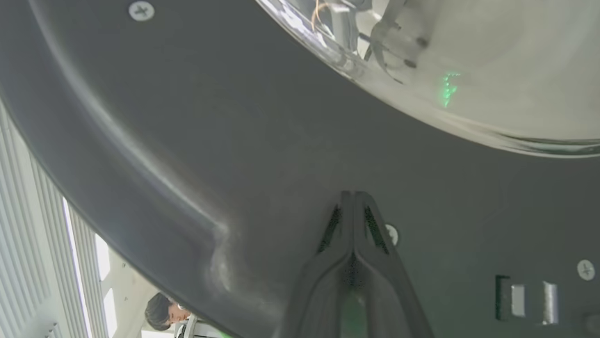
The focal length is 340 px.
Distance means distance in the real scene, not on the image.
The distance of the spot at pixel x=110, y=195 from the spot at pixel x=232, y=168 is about 0.028 m.
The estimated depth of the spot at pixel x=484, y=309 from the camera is 0.089 m.
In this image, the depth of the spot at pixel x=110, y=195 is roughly 0.086 m.
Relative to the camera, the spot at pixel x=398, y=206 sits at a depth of 0.093 m.
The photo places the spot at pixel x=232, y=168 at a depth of 0.092 m.
